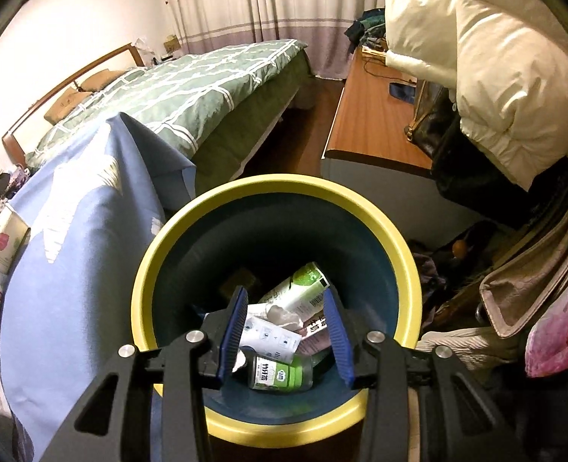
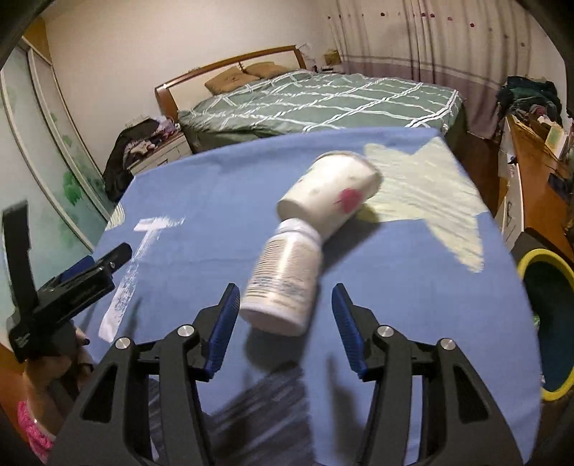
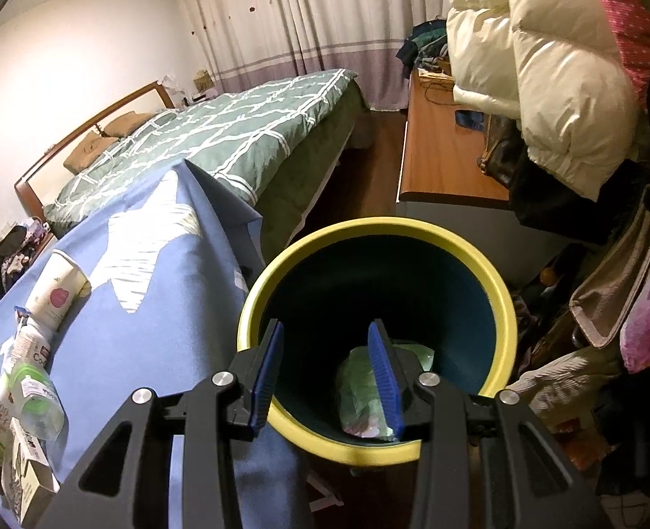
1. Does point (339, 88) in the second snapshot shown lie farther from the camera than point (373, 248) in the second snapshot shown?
Yes
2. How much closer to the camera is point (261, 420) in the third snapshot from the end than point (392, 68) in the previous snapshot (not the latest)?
185.0 cm
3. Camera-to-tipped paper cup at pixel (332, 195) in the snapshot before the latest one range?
17.6 cm
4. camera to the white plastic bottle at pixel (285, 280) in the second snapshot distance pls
14.1 cm
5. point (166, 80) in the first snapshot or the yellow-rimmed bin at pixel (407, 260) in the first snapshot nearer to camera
The yellow-rimmed bin at pixel (407, 260) in the first snapshot
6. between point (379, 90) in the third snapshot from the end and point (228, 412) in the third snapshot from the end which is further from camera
Point (379, 90) in the third snapshot from the end
